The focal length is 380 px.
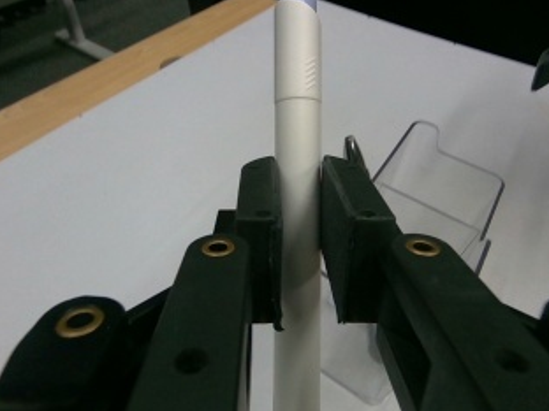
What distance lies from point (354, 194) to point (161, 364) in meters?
0.058

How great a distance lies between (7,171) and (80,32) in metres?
1.678

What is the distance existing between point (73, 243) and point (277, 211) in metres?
0.252

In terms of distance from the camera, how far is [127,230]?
0.963 feet

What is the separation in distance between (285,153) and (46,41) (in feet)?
7.116

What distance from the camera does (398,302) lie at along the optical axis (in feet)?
0.251

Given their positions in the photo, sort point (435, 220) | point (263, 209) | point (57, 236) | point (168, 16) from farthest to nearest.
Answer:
1. point (168, 16)
2. point (57, 236)
3. point (435, 220)
4. point (263, 209)

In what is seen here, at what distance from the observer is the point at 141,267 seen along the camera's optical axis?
27.4cm

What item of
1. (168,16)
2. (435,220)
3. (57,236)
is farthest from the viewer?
(168,16)

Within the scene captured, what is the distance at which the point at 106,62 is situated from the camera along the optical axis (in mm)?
484

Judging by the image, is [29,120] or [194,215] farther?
[29,120]

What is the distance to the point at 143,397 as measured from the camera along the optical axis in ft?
0.150

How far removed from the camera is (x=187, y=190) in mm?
323

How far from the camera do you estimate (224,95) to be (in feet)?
1.355

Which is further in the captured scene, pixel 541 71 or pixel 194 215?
pixel 194 215

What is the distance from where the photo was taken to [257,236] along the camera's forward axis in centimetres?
8.2

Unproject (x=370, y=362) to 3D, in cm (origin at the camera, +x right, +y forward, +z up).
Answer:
(5.9, 23.6, -9.8)

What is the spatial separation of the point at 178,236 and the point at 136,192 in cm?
6.1

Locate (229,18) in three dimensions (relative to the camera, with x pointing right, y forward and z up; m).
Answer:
(-0.068, 0.574, 0.282)

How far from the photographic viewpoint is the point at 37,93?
1.425ft

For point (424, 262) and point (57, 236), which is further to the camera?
point (57, 236)

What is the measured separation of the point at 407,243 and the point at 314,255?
3.2 cm

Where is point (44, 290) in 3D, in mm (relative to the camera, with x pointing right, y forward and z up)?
(-157, 258, -58)
